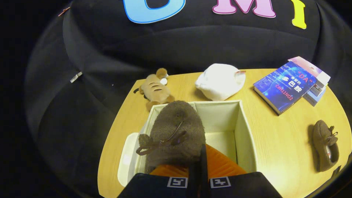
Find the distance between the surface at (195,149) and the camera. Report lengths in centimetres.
roughly 11.6 centimetres
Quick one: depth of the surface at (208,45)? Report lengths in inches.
roughly 21.0 inches
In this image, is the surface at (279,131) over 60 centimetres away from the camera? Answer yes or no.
no
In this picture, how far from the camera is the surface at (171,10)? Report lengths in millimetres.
roughly 402 millimetres
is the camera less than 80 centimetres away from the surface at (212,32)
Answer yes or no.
yes
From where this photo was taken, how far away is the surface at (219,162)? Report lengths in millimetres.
roughly 92 millimetres
